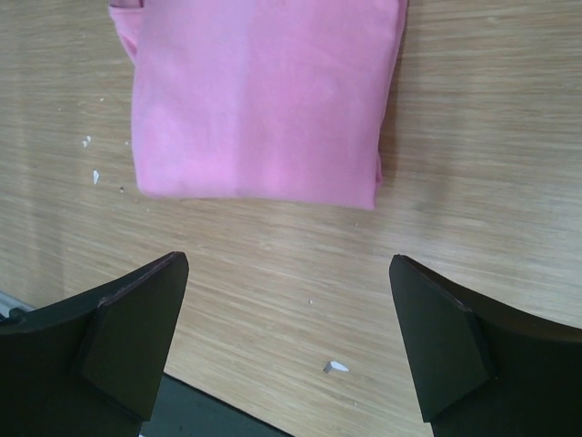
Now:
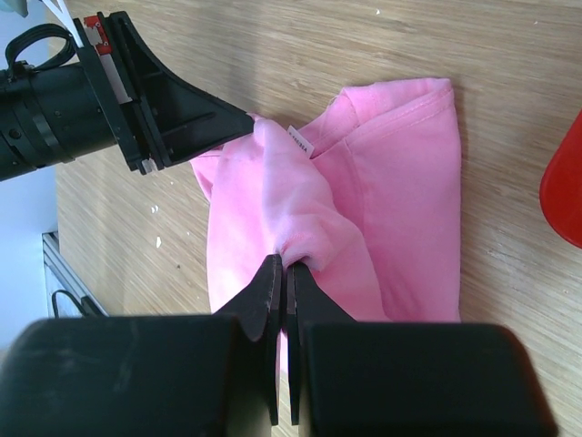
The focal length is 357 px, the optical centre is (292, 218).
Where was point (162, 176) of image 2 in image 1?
[89, 98]
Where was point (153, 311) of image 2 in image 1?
[98, 267]
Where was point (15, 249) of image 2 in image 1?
out of view
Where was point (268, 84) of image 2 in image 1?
out of view
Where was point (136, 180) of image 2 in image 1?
[62, 122]
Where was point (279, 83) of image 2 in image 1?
out of view
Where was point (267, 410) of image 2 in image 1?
on the gripper
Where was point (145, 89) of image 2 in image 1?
out of view
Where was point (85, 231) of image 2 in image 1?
[8, 225]
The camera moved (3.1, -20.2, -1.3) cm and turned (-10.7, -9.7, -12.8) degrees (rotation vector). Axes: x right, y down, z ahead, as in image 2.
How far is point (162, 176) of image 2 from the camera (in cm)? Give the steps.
Same point in image 1: (89, 98)
Lens distortion: small
Without the rotation = (89, 98) rotated by (10.7, 9.7, 12.8) degrees = (186, -7)
Parallax in y = -7 − 176 = -183 px
Pixels from centre = -7 − 218 = -225 px
Depth = (focal length × move down − pixels from centre × move ahead) ÷ parallax = (357 × (-20.2) − (-225) × (-1.3)) ÷ (-183) = (-7211.4 − 292.5) ÷ (-183) = -7503.9 ÷ (-183) = 41.0 cm
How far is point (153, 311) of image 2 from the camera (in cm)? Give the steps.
Same point in image 1: (98, 267)
Lens distortion: small
Without the rotation = (98, 267) rotated by (10.7, 9.7, 12.8) degrees = (171, 165)
Parallax in y = 165 − 311 = -146 px
Pixels from centre = 165 − 218 = -53 px
Depth = (focal length × move down − pixels from centre × move ahead) ÷ parallax = (357 × (-20.2) − (-53) × (-1.3)) ÷ (-146) = (-7211.4 − 68.9) ÷ (-146) = -7280.3 ÷ (-146) = 49.9 cm
